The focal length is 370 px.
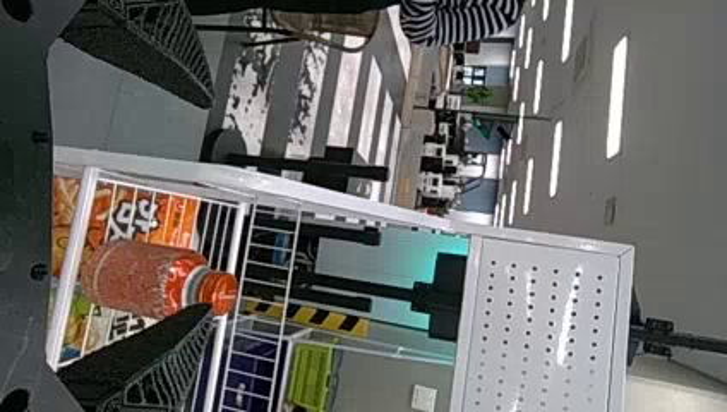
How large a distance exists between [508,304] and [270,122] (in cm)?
216.4

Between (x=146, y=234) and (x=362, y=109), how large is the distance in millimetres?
3965

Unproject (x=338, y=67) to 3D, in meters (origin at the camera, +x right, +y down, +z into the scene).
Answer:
(-0.231, -1.260, 3.421)

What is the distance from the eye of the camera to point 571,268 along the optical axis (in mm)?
454

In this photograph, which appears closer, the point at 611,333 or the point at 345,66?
the point at 611,333

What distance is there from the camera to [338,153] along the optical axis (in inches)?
84.65

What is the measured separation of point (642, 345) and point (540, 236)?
1.112 m

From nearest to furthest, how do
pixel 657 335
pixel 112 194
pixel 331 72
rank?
pixel 112 194 → pixel 657 335 → pixel 331 72

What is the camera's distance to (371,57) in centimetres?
440.9

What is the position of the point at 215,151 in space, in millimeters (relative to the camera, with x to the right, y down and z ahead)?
(-735, -260, 1835)

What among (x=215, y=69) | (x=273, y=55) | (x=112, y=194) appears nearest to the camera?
(x=112, y=194)

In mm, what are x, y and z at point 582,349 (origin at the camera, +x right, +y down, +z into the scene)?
(261, 173, 439)

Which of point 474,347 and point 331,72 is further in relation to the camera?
point 331,72

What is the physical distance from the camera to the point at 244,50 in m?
2.011

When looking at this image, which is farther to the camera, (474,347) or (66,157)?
(474,347)

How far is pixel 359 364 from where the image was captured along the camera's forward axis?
6.836 ft

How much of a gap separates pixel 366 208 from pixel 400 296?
3.491 ft

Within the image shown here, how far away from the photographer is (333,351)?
1.896m

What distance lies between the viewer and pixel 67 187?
0.518 meters

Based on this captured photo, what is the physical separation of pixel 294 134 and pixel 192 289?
2.503 m

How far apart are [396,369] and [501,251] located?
69.77 inches

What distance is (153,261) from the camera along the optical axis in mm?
318

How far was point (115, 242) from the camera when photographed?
343 millimetres
